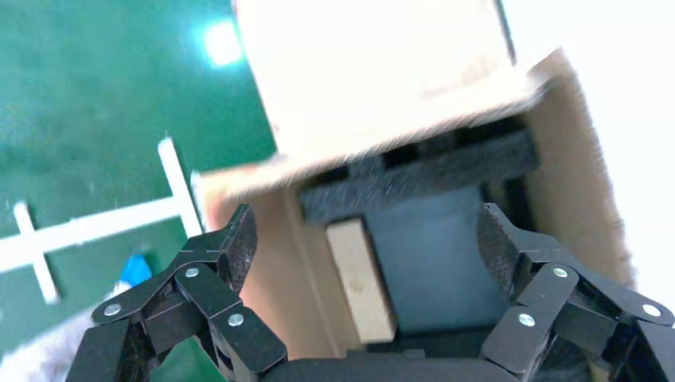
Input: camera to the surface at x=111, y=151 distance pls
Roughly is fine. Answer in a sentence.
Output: The distance from the camera to the surface at x=111, y=151 is 685mm.
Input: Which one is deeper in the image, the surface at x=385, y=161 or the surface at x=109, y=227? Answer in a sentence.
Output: Looking at the surface at x=109, y=227 and the surface at x=385, y=161, the one further back is the surface at x=109, y=227.
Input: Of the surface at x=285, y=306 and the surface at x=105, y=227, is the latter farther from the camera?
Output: Yep
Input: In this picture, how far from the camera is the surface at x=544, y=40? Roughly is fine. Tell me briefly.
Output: From the lens, the surface at x=544, y=40 is about 366mm away.
